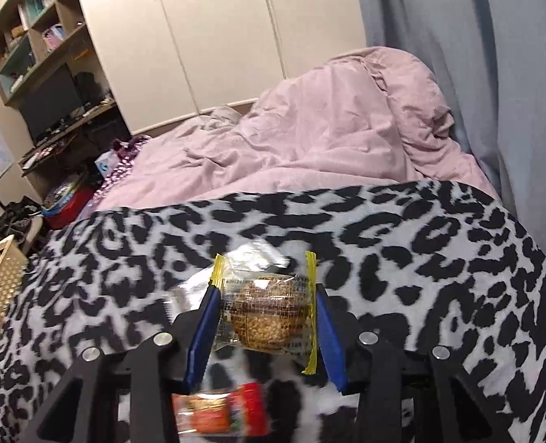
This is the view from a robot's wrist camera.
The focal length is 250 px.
the surface at (116, 282) or the red candy at (226, 408) in front:
The red candy at (226, 408)
additional distance the surface at (277, 134) beyond the surface at (301, 383):
548 mm
measured distance the red candy at (226, 408) to the surface at (301, 383):
48 mm
larger camera distance the surface at (356, 121) or the surface at (353, 229):
The surface at (356, 121)
estimated depth of the surface at (295, 87):
682 mm
